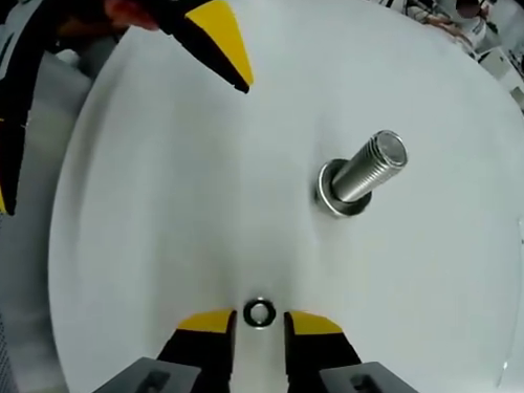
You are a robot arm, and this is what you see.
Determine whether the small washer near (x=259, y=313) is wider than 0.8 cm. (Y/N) Y
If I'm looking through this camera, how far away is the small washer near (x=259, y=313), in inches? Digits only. 4.9
